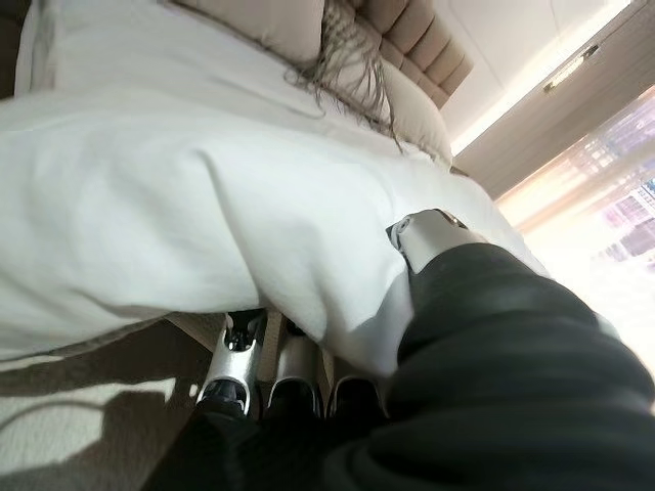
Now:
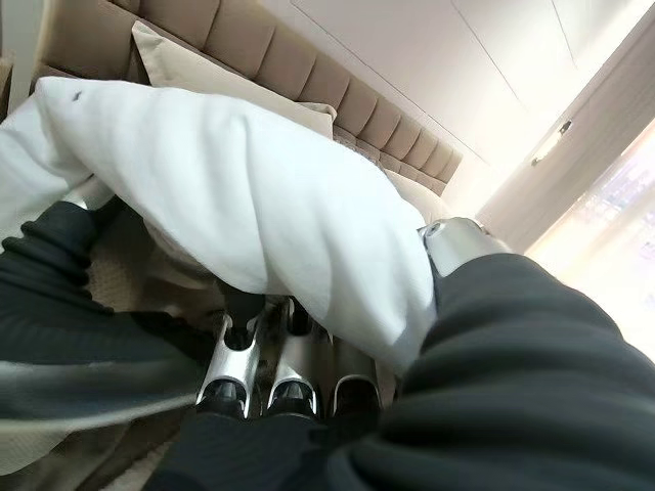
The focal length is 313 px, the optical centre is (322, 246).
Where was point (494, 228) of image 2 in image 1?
[487, 159]
